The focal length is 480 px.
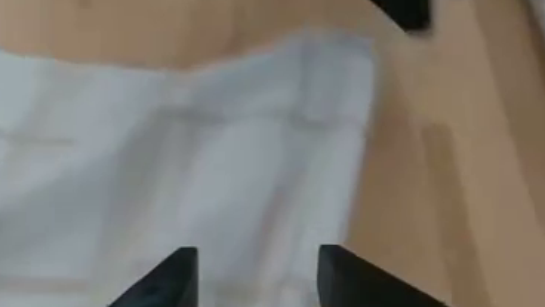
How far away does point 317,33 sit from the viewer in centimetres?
26.4

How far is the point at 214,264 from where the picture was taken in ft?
0.61

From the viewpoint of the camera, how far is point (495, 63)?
0.26 m

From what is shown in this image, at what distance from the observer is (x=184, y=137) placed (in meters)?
0.22

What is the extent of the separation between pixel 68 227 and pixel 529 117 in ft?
0.71

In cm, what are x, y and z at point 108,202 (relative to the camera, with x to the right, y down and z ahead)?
(-6.9, 2.0, 19.5)

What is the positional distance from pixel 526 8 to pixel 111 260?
25.8cm

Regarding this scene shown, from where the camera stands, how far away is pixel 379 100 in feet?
0.79

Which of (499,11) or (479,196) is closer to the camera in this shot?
(479,196)

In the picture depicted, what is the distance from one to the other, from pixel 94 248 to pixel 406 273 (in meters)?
0.12

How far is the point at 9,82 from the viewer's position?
8.95 inches

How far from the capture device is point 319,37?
0.860ft

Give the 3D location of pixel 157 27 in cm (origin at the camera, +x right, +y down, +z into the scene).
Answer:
(-6.2, -6.7, 25.7)

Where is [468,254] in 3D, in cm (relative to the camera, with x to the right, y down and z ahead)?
(7.8, 4.1, 20.0)

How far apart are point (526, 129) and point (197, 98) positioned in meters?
0.15

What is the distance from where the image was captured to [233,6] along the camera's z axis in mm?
270

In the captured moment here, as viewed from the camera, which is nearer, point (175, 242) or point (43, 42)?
point (175, 242)

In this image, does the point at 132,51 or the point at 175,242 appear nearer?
the point at 175,242

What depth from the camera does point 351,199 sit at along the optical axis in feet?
0.69

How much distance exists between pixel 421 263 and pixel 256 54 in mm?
128

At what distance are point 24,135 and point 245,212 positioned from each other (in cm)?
10.8
